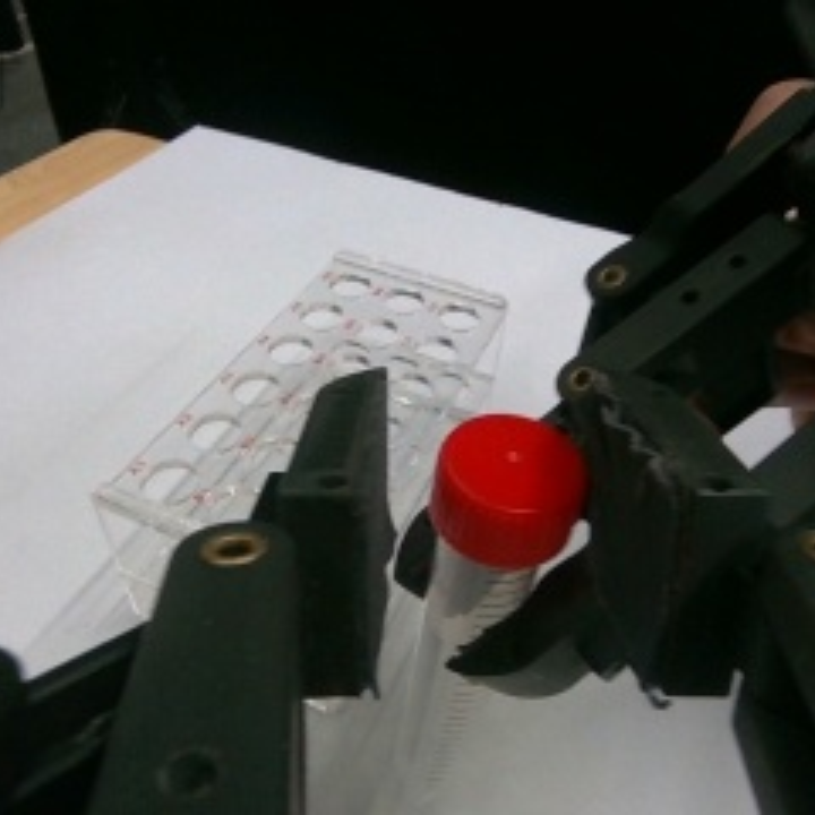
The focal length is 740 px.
1. Can you estimate how wide the red cap at (507, 490) actually is? Give it in centimetres. Roughly is fine.
2
